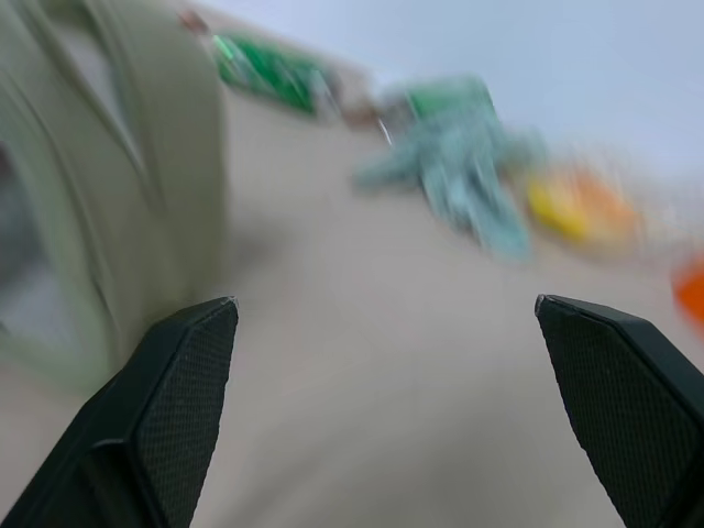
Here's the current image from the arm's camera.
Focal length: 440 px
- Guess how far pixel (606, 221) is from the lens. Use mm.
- 357 mm
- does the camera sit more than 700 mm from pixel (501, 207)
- Nope
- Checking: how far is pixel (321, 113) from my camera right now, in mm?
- 486 mm
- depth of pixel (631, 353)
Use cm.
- 6.9 cm
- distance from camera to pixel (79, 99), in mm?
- 130 mm
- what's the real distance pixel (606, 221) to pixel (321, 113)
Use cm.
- 30.4 cm
